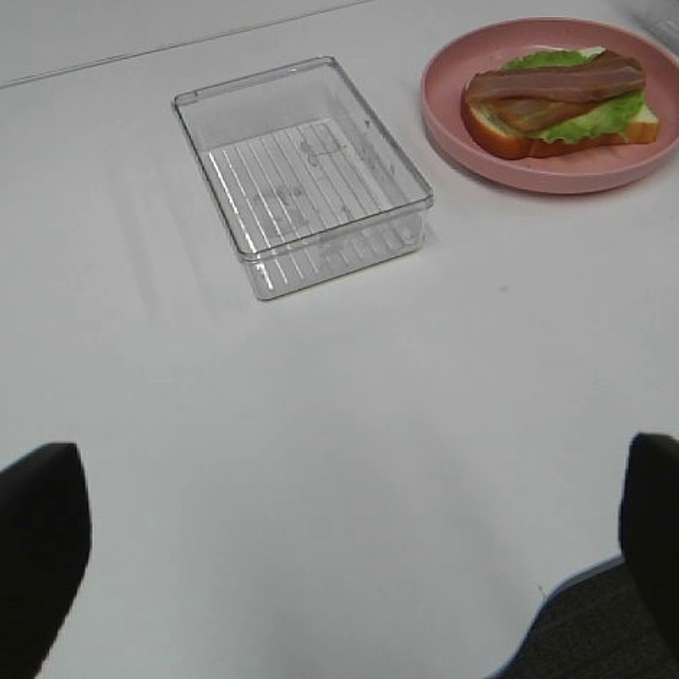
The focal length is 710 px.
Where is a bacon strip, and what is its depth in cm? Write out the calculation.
Pixel: (610, 75)
Endpoints: (469, 99), (641, 69)
Size in the image = √((641 − 469)² + (99 − 69)²) = 175 px
Physical size ≈ 13.1 cm
Distance from the camera = focal length × physical size / size in the image = 710 × 13.1 / 175 = 53.1 cm
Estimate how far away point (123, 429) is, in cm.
41.0
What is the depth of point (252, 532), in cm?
36.7
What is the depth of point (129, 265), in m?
0.496
